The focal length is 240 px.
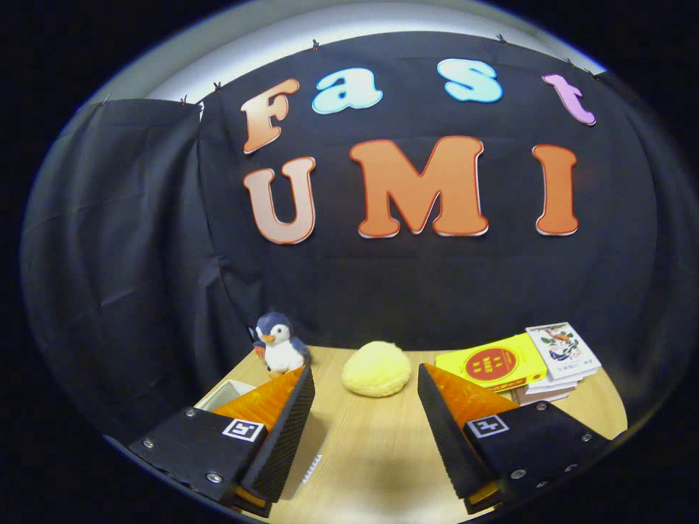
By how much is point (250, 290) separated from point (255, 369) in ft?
1.427

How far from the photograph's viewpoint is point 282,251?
0.849 meters

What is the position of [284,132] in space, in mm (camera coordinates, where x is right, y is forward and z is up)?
(-236, 703, 520)

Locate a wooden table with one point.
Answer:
(366, 451)

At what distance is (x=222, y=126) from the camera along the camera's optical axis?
790mm

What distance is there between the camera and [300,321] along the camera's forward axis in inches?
36.81

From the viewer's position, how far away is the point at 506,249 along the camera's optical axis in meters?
0.568

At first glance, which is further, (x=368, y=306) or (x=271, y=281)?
(x=271, y=281)

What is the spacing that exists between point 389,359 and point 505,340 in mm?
328

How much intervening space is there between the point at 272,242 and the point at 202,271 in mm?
389

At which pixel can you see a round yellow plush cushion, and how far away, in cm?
(376, 369), 48.8 cm

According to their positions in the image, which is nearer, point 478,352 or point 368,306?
point 478,352

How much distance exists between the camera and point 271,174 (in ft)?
2.504

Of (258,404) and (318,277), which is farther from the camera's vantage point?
(318,277)

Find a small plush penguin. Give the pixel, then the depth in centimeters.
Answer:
(279, 343), 60.5 centimeters

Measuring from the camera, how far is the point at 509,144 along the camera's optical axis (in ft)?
1.565

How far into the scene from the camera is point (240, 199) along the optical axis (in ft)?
2.794

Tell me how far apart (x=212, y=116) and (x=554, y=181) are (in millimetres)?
1398

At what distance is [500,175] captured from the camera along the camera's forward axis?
20.34 inches

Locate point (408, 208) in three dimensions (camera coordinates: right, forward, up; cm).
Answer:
(16.3, 63.7, 17.3)
